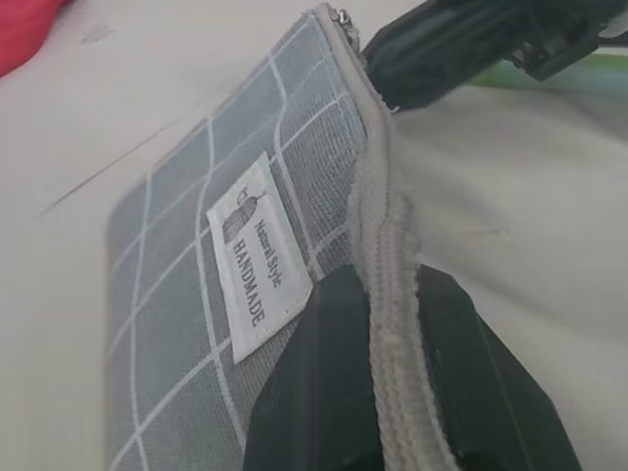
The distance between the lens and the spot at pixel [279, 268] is 121 mm.
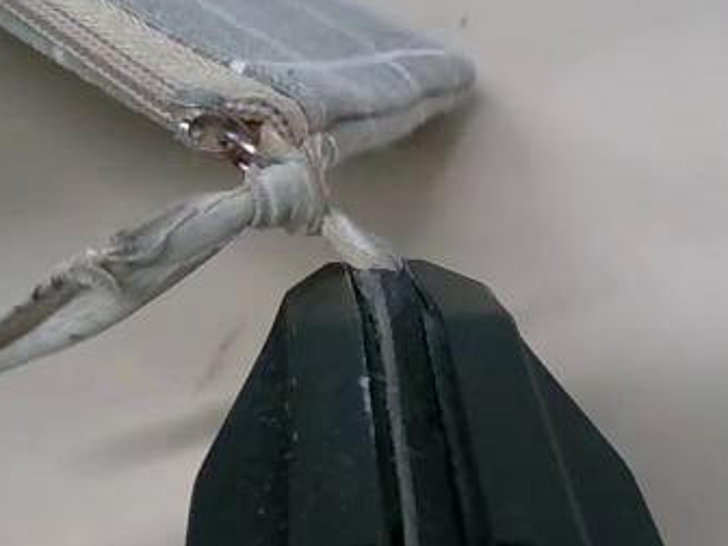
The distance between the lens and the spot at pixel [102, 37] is 87 mm.
